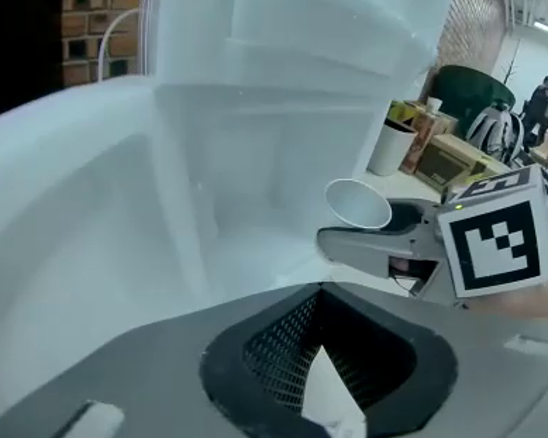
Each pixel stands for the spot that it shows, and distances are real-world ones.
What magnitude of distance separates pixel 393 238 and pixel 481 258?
7.0 cm

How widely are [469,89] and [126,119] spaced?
6.127 ft

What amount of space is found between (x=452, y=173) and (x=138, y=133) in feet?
3.430

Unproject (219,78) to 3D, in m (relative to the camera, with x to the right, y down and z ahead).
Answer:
(-0.028, -0.064, 0.085)

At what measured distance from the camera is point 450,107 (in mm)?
1147

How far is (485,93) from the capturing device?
2.763ft

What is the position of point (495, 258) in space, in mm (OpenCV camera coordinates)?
(135, 34, 93)

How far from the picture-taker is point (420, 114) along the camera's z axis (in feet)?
2.308

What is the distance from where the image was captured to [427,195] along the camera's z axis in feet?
2.518

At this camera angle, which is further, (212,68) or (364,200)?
(364,200)

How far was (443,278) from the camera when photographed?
0.127 meters

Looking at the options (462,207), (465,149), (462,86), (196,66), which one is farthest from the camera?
(462,86)

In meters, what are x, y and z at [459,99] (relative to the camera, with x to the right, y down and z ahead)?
(1.377, -0.837, 1.036)

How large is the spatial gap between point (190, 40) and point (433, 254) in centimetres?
19.1

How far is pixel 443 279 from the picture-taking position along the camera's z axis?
5.01 inches

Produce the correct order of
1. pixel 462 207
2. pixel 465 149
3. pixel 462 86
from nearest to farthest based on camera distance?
pixel 462 207, pixel 465 149, pixel 462 86

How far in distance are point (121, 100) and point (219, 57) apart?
4.5 cm

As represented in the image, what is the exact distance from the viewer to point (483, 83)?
80.7cm

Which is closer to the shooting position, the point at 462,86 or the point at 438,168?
the point at 438,168

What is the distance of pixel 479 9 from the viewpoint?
80.5 cm

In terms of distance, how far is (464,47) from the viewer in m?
1.097

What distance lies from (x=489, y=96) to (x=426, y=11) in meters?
1.593

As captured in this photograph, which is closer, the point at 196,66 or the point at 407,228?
the point at 196,66
